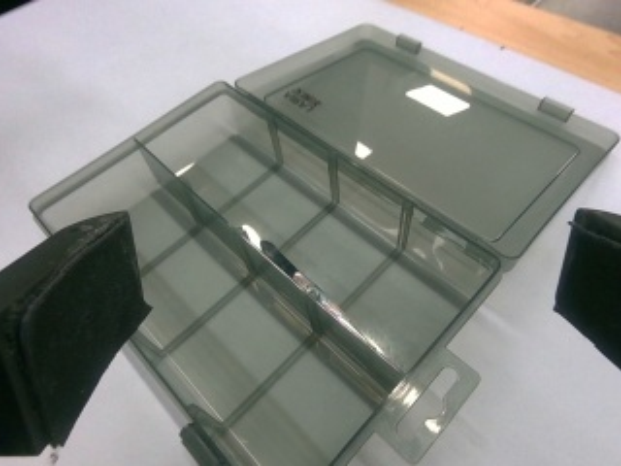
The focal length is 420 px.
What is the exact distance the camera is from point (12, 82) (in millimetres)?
351

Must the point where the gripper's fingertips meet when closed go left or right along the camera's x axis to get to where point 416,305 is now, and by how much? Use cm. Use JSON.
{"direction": "right", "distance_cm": 4.2}

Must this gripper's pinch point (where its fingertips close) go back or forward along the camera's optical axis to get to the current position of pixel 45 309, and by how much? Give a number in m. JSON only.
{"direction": "back", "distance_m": 0.052}

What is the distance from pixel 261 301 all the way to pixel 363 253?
0.060m

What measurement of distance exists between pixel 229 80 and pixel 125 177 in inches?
4.91

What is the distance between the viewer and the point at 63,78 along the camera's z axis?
34.8cm

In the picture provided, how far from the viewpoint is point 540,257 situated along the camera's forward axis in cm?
21.8

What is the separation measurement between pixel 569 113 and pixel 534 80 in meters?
0.048

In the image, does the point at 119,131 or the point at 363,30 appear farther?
the point at 363,30

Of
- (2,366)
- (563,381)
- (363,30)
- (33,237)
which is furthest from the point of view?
(363,30)

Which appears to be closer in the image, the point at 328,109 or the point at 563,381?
the point at 563,381

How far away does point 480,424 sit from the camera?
0.178 meters

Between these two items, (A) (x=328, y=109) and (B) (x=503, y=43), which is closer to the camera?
(A) (x=328, y=109)

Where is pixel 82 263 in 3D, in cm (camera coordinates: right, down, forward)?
(-3.7, 0.5, 6.9)

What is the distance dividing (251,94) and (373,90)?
3.57 inches

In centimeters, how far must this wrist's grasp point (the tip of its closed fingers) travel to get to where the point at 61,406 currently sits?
7.1

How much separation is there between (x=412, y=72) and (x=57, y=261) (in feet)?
0.952

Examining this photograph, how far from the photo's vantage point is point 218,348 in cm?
20.7

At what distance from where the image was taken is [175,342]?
0.692ft

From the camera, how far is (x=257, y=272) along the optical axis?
0.224m

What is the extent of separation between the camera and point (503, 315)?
20.3 cm

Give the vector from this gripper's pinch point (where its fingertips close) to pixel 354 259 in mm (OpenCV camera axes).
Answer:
(13, 8, 114)

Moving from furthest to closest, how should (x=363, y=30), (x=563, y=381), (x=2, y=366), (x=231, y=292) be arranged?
(x=363, y=30) > (x=231, y=292) > (x=563, y=381) > (x=2, y=366)

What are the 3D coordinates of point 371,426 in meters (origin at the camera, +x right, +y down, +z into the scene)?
(0.021, 0.068, 0.147)

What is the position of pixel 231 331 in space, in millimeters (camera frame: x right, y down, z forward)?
(-39, 49, 211)

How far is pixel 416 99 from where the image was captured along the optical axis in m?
0.289

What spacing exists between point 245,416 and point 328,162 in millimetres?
132
